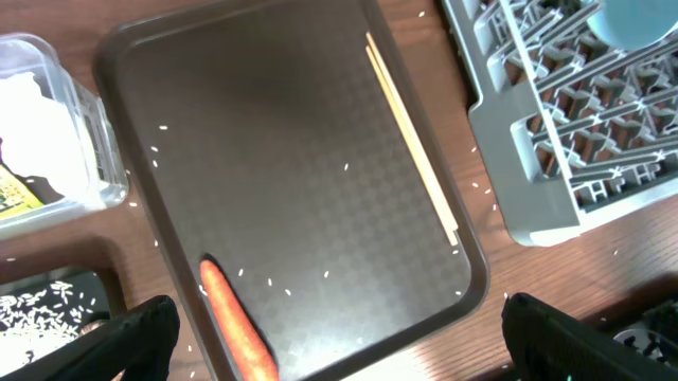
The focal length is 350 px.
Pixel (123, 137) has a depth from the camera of 331 mm.
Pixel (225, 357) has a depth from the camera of 333 mm.
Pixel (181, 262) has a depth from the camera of 332 mm.
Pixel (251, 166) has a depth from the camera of 353 mm.
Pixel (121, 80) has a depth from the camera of 341 mm.
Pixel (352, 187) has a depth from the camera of 367 mm.
